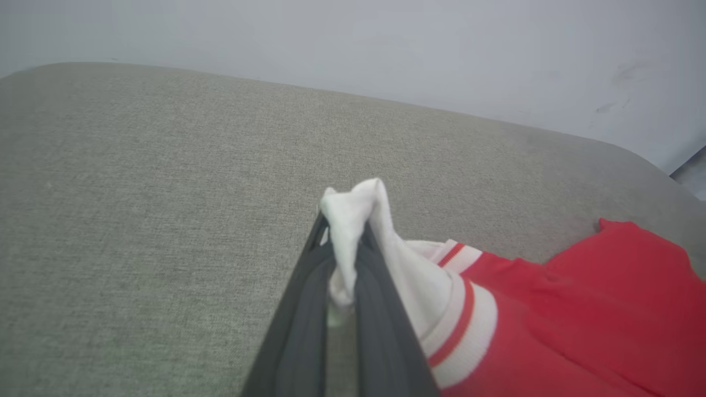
Which one is more distant from the lens: the point at (289, 166) or the pale wall near (386, 44)?

pale wall near (386, 44)

Not the pixel distance, the real one: how far is the pale wall near (386, 44) from the point at (289, 166)? [centimetres] Digits only.

40.3

What's the camera depth reading for the point at (113, 307)? [centimetres] Digits only.

13.8

